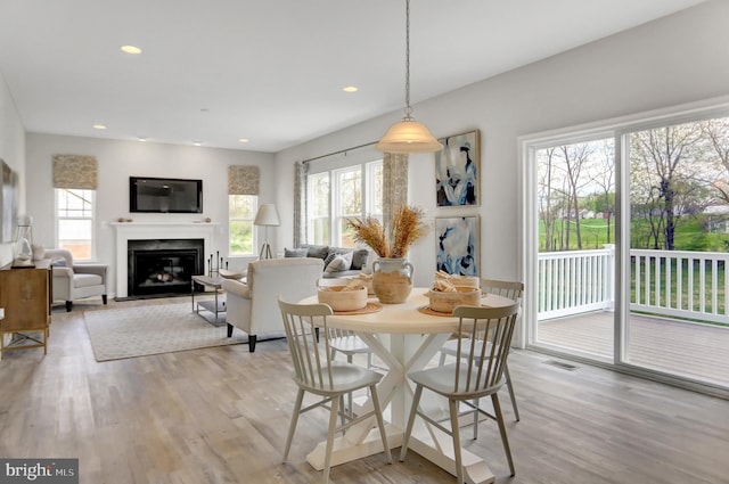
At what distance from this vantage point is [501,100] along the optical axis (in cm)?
473

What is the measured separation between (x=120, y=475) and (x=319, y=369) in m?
1.10

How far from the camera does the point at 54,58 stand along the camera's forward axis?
4.29 meters

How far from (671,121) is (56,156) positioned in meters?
8.34

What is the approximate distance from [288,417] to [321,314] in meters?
1.21

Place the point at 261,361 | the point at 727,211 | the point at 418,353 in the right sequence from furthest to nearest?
1. the point at 261,361
2. the point at 727,211
3. the point at 418,353

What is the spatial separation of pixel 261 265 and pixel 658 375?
339cm

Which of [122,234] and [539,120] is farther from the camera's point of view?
[122,234]

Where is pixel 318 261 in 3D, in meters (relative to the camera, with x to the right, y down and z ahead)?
(-0.46, 0.19, 4.79)

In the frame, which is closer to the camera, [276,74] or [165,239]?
[276,74]

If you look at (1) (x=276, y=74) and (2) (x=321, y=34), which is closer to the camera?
(2) (x=321, y=34)

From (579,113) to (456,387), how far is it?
9.69 ft

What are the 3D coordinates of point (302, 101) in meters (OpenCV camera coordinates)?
(-0.75, -1.70, 5.79)

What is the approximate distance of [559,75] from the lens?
418cm

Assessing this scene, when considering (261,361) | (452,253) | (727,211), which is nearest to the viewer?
(727,211)

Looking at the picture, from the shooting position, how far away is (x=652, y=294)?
3842 mm

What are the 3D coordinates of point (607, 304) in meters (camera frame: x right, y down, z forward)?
(2.87, 0.74, 5.63)

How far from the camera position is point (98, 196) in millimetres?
8047

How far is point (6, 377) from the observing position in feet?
12.4

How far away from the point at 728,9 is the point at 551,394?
111 inches

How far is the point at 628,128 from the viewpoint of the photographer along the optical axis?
3746mm

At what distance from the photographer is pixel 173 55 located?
4211mm

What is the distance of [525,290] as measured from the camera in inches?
180
